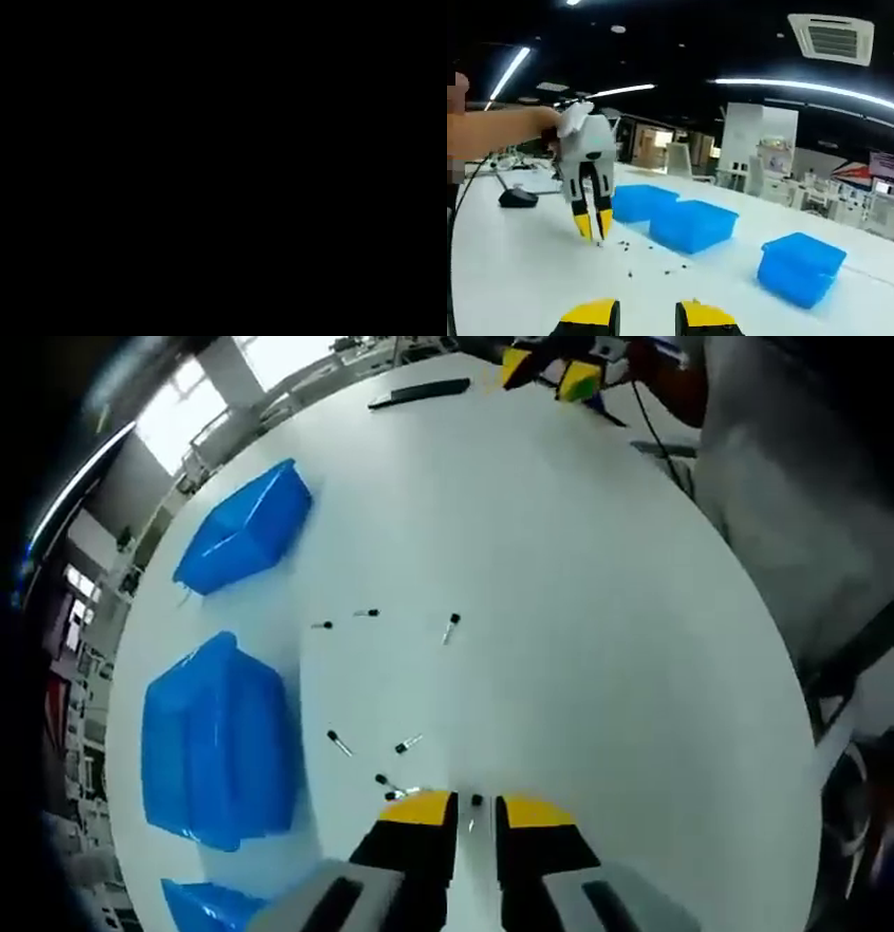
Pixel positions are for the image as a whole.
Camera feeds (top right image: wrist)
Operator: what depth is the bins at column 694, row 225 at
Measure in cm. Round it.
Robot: 35 cm.
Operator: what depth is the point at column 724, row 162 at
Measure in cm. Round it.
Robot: 511 cm.
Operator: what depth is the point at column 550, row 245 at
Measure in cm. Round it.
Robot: 29 cm.
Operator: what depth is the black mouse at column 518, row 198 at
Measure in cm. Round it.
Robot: 42 cm.
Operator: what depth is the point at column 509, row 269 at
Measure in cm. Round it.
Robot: 20 cm.
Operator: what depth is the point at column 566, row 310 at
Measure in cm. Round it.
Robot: 17 cm.
